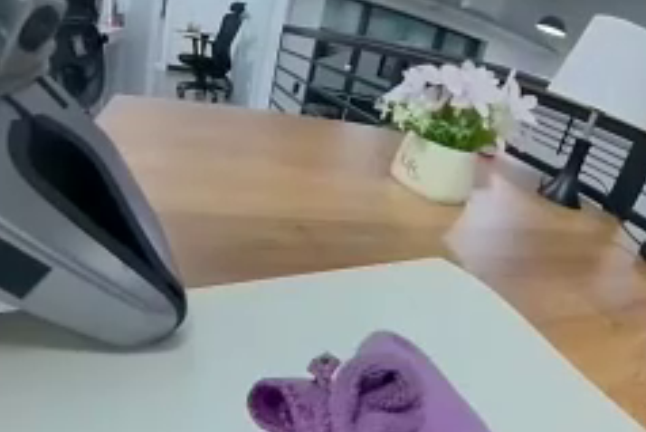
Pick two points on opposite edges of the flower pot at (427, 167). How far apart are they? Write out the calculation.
True size ~ 12.2 cm
Opposite edges: (394, 157), (474, 184)
Size in the image = sqrt((474 - 394)**2 + (184 - 157)**2) = 84 px
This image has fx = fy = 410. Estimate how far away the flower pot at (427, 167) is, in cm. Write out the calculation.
Depth = focal length * true size / size in the image = 410 * 12.2 / 84 = 59.5 cm
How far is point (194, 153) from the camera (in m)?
0.523
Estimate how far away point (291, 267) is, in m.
0.342
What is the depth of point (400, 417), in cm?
11.0
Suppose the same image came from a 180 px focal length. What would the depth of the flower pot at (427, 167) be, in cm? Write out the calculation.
Depth = focal length * true size / size in the image = 180 * 12.2 / 84 = 26.1 cm
